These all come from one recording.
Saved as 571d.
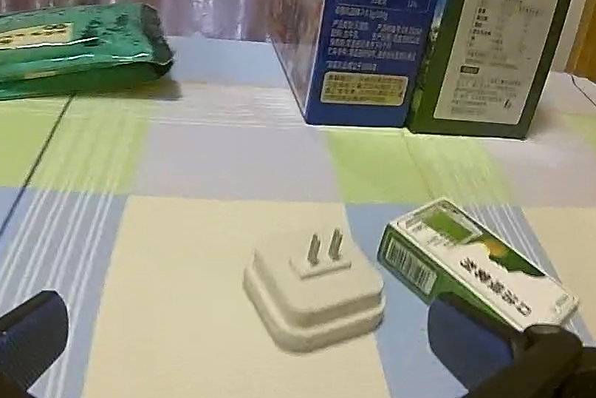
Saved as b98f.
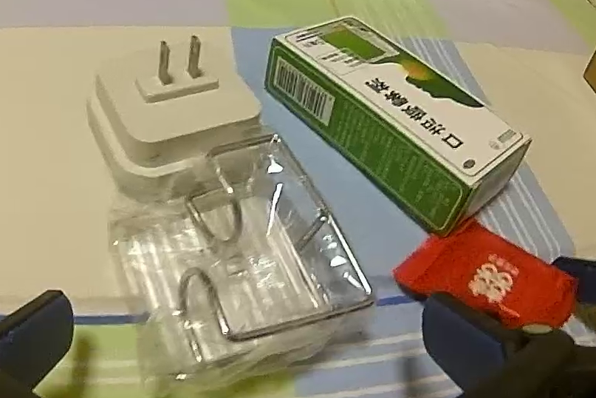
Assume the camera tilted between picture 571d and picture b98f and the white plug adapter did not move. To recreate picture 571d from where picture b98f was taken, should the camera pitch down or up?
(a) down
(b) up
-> b
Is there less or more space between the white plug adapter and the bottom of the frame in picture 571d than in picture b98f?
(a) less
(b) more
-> a
